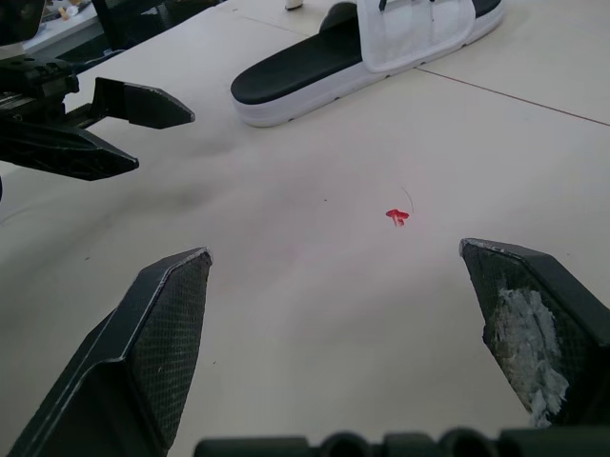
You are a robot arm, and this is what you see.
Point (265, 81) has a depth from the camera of 13 in.
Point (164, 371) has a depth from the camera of 3 in.
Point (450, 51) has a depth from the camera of 13 in.
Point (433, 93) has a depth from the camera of 11 in.
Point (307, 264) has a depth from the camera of 8 in.
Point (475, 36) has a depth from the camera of 13 in.
